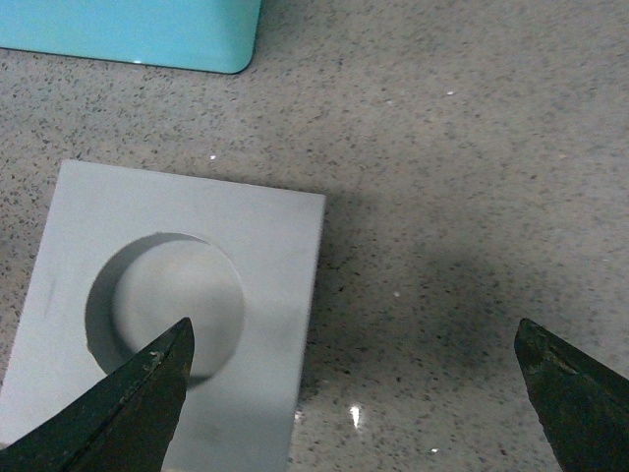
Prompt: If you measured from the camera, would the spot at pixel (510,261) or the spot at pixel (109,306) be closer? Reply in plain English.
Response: The spot at pixel (109,306), I think.

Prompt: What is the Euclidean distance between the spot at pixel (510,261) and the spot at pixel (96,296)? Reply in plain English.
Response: The distance is about 7.5 inches.

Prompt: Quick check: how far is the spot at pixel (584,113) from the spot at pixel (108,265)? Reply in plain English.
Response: 9.8 inches or so.

